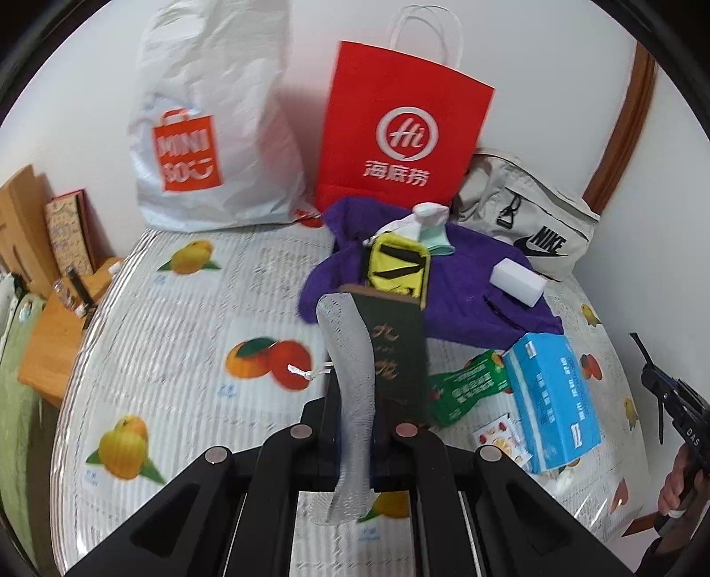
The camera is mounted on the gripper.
[request] Give the depth of the spot at (x=406, y=436) relative to the camera. Measure in centimetres.
[reply] about 7.4 cm
[request] Measure the straight-line distance from the spot at (x=178, y=402) to the spot at (x=140, y=452). Measure in centimetres.
[reply] about 6.4 cm
[request] Compute the depth of the spot at (x=256, y=265) in camera coordinates. Measure in centimetres.
[reply] about 31.8 cm
[request] Which object lies further away from the lens, the spot at (x=484, y=406) or the spot at (x=140, y=452)?
[reply] the spot at (x=484, y=406)
[request] I'm trying to figure out if the spot at (x=178, y=402) or the spot at (x=299, y=131) is closer to the camera. Which?
[reply] the spot at (x=178, y=402)
[request] What's the straight distance from the spot at (x=299, y=131) over to the spot at (x=406, y=436) (centimetres)?
[reply] about 47.5 cm
[request] How far off is the spot at (x=256, y=265) from the spot at (x=305, y=433) (centimetres)?
[reply] about 27.9 cm
[request] Where along the depth axis is the spot at (x=305, y=433), counting from the camera (centimetres)?
[reply] about 7.5 cm
